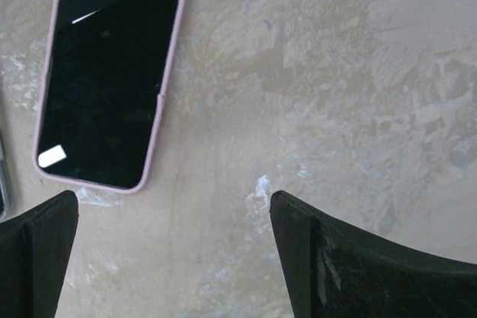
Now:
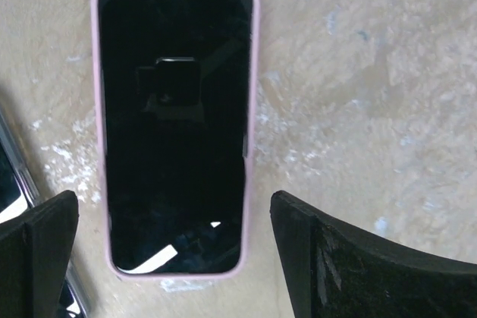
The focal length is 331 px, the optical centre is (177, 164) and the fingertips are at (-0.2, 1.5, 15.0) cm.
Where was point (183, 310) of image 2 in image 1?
[90, 223]
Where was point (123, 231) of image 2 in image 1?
[50, 134]
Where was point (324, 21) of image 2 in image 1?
[239, 6]
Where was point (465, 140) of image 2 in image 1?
[335, 124]
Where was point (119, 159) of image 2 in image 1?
[60, 76]
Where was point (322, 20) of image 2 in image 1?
[238, 5]
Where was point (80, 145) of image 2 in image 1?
[32, 60]
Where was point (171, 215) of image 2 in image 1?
[92, 130]
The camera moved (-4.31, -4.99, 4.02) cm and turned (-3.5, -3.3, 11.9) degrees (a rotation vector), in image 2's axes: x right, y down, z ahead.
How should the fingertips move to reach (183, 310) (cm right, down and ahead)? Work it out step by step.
Same point in image 1: (90, 223)
Lens distortion: small
With the camera's turn undone = (90, 223) rotated by (3.5, 3.3, -11.9) degrees = (122, 216)
Disparity in y = 216 - 310 = -94 px
Pixels from centre = 216 - 164 = 52 px
Depth = (focal length * move down - pixels from centre * move ahead) / disparity = (331 * (-4.99) - 52 * 4.02) / (-94) = (-1651.69 - 209.04) / (-94) = -1860.73 / (-94) = 19.8 cm
Right of the camera = (x - centre x) * depth / focal length = (183 - 177) * 19.8 / 331 = 0.4 cm
Down from the camera = (y - centre y) * depth / focal length = (310 - 164) * 19.8 / 331 = 8.7 cm
From the fingertips = (right, down, depth) - fingertips = (0.4, 8.7, 19.8) - (-0.2, 1.5, 15.0) = (0.6, 7.2, 4.8) cm
Between the fingers? no
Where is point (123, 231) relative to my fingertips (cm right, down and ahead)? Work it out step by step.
Same point in image 1: (50, 134)
Lens distortion: small
With the camera's turn undone = (50, 134) rotated by (3.5, 3.3, -11.9) degrees = (65, 139)
Disparity in y = 139 - 231 = -92 px
Pixels from centre = 139 - 164 = -25 px
Depth = (focal length * move down - pixels from centre * move ahead) / disparity = (331 * (-4.99) - (-25) * 4.02) / (-92) = (-1651.69 - (-100.5)) / (-92) = -1551.19 / (-92) = 16.9 cm
Right of the camera = (x - centre x) * depth / focal length = (123 - 177) * 16.9 / 331 = -2.8 cm
Down from the camera = (y - centre y) * depth / focal length = (231 - 164) * 16.9 / 331 = 3.4 cm
From the fingertips = (right, down, depth) - fingertips = (-2.8, 3.4, 16.9) - (-0.2, 1.5, 15.0) = (-2.6, 1.9, 1.9) cm
Between the fingers? no
